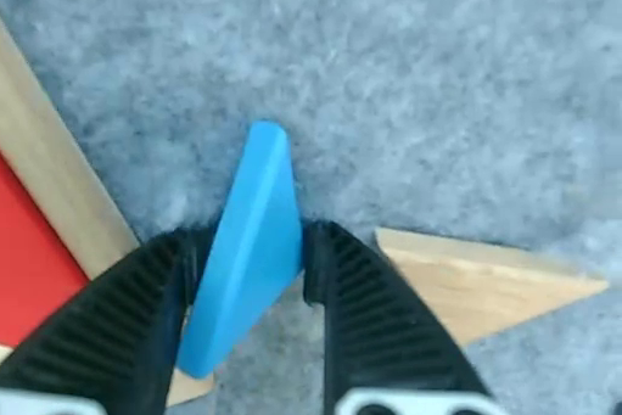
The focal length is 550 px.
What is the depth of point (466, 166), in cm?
10.8
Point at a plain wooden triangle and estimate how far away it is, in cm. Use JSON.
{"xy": [477, 282], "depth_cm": 11.1}
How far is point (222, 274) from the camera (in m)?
0.101
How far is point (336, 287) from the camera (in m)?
0.097
